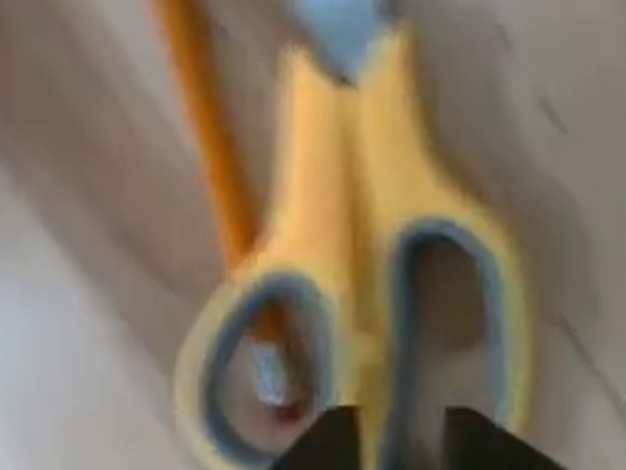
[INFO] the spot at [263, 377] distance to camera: 177 mm
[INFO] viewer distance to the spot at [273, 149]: 168 mm
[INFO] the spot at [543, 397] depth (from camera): 157 mm
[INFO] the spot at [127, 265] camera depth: 185 mm
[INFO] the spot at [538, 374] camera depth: 157 mm
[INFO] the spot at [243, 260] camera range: 171 mm
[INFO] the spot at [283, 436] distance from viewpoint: 179 mm
